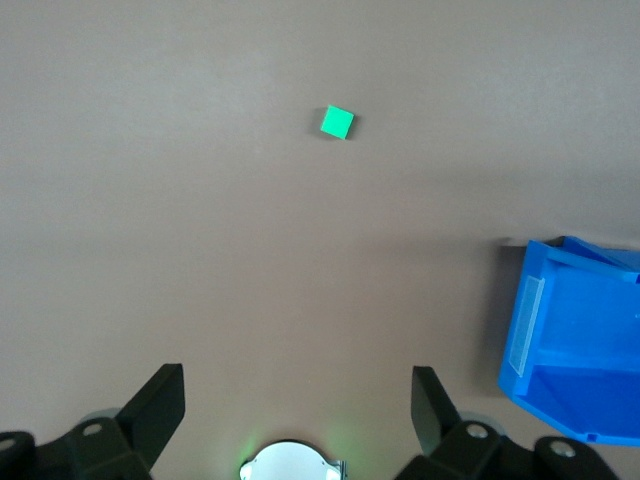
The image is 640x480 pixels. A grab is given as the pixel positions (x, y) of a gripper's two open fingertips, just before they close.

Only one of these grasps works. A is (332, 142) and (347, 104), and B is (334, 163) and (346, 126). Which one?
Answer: A

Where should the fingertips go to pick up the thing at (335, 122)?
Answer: [[318, 115], [357, 130]]

